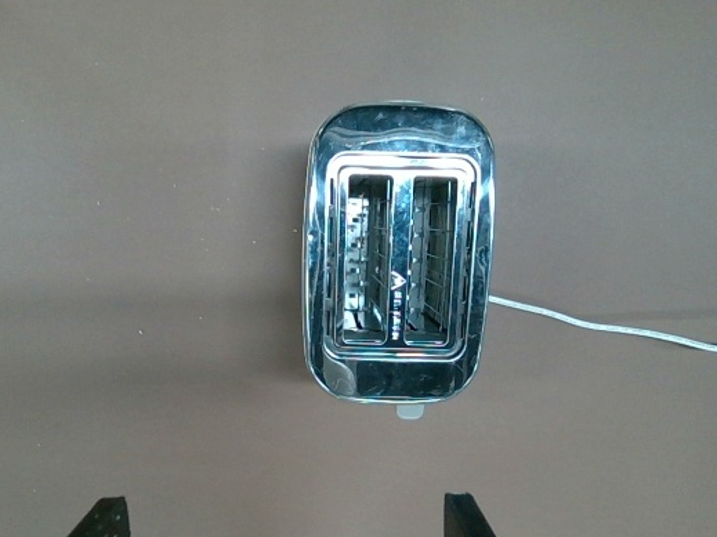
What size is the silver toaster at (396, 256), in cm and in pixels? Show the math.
Physical size: about 24.5 cm
Endpoints: (391, 402), (403, 104)
Size in the image = sqrt((403 - 391)^2 + (402 - 104)^2) = 298 px
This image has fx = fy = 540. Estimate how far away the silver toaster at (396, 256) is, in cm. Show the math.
Depth = focal length * physical size / size in the image = 540 * 24.5 / 298 = 44.4 cm
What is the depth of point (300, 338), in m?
0.636
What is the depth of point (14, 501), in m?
0.672
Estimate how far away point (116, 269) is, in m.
0.622
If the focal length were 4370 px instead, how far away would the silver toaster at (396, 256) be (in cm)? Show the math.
Depth = focal length * physical size / size in the image = 4370 * 24.5 / 298 = 359.3 cm
